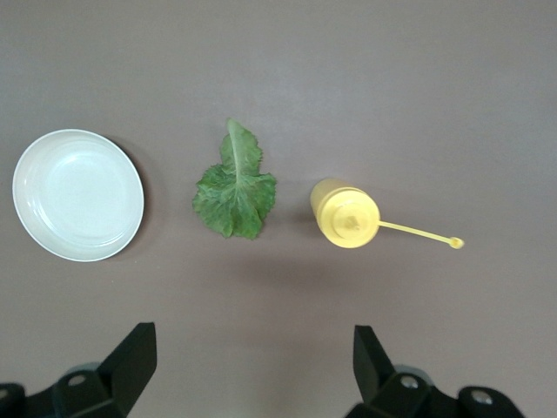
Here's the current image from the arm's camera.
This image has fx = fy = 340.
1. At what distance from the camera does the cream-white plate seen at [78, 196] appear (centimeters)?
51.4 centimeters
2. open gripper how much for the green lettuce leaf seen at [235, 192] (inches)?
4.4 inches
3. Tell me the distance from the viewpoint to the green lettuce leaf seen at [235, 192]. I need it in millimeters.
495 millimeters
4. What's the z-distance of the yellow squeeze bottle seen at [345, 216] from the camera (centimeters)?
34.3 centimeters
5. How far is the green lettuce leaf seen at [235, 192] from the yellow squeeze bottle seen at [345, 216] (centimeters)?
20.5 centimeters
